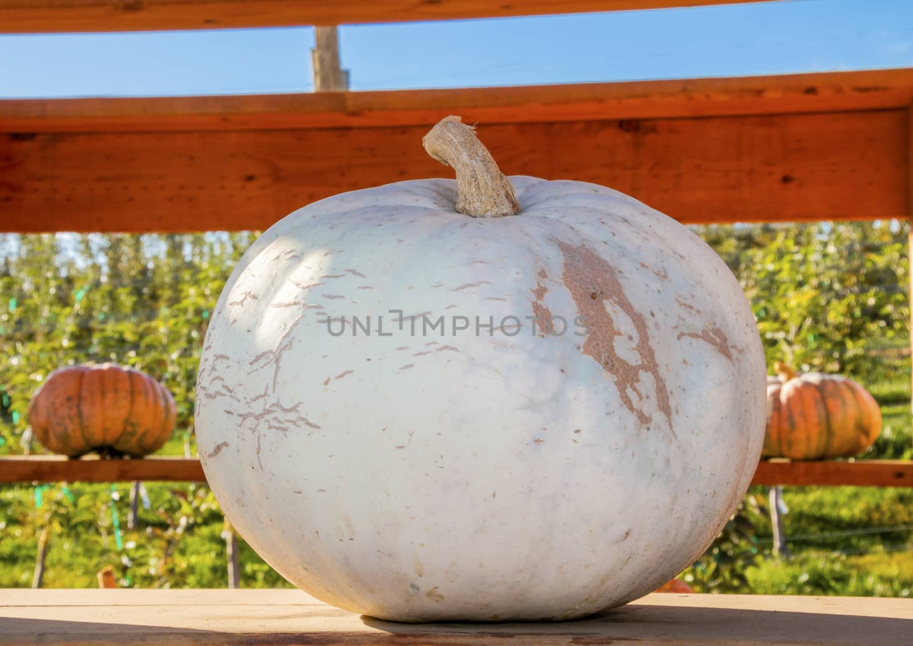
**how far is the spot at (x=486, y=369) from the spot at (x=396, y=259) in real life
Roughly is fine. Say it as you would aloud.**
twenty centimetres

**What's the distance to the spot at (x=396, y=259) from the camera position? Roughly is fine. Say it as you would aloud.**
one hundred ninety-three centimetres

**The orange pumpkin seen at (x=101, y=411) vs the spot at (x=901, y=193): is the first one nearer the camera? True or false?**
false

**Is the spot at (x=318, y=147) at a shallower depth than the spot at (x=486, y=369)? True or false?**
false

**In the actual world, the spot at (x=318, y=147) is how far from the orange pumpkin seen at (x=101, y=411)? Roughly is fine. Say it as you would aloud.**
one hundred five centimetres

